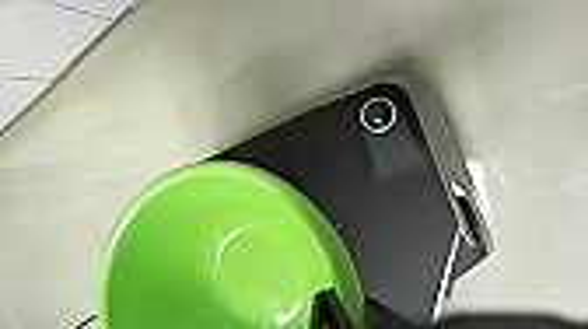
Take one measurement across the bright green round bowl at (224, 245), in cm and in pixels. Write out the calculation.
True size ≈ 11.4 cm
Edge pixels: (110, 245), (341, 245)
Size in the image = 341 − 110 = 231 px
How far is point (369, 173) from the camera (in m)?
0.503
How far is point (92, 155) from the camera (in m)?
1.404
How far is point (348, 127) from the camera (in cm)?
51.8
